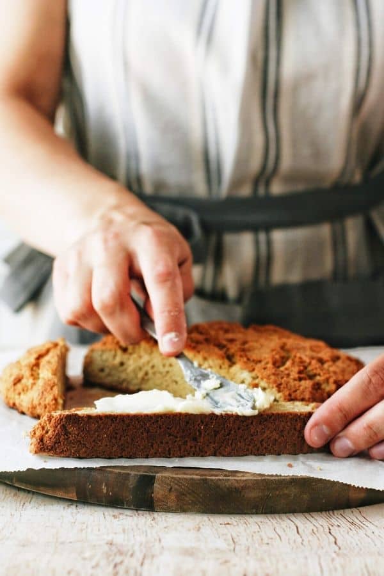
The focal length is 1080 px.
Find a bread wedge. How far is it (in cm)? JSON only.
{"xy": [172, 433], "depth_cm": 67.2}
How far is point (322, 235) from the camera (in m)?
0.903
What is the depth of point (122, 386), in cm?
78.8
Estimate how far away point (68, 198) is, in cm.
79.9
